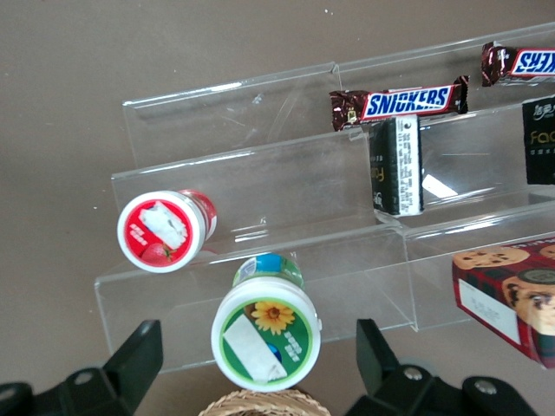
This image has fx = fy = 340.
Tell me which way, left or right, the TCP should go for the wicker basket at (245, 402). left
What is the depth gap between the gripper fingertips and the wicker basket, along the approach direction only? around 18.8 cm
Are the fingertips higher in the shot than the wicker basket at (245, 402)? yes
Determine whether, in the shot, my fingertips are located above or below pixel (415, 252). below
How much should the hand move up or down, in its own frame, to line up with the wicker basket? down by 18.6 cm
